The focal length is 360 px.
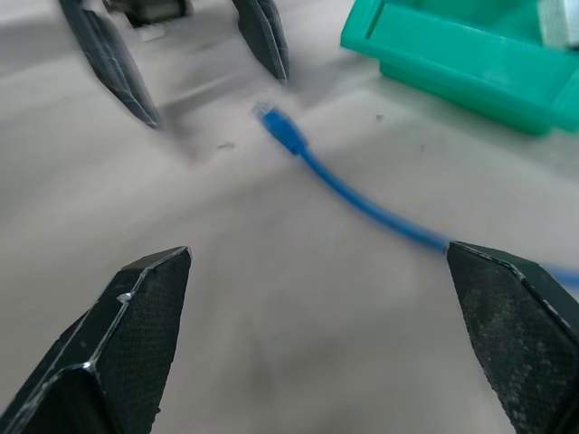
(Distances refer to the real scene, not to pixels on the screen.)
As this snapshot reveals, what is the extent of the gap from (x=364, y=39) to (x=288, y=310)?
13.8 cm

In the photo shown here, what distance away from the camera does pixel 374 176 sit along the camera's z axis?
0.525 ft

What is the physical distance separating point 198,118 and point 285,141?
2.12 inches

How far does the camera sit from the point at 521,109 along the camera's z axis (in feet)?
0.499

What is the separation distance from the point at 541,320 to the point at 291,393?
66 millimetres

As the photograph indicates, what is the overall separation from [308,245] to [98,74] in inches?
4.70

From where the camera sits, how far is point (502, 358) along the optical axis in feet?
0.242

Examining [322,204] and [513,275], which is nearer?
[513,275]

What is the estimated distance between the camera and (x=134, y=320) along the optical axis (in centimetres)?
6.8

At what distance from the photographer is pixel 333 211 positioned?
0.149 metres

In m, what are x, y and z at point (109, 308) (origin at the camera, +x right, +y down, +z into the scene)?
(-0.032, 0.017, 0.066)

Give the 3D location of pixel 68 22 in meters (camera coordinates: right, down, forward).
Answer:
(-0.096, -0.086, 0.156)

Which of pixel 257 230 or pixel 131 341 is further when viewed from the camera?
pixel 257 230

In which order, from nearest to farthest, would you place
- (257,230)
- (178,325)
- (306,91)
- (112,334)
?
1. (112,334)
2. (178,325)
3. (257,230)
4. (306,91)

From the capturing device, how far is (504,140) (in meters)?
0.171

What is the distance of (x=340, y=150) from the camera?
0.566 feet

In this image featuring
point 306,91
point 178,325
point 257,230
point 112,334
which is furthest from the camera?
point 306,91

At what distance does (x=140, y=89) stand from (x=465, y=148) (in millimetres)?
153

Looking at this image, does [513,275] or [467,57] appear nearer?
[513,275]

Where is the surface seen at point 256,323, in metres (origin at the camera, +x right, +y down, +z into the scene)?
(-0.009, 0.035, 0.118)

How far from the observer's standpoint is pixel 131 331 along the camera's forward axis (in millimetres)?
67

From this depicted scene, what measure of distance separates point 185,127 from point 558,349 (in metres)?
0.179

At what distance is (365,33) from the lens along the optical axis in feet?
0.578
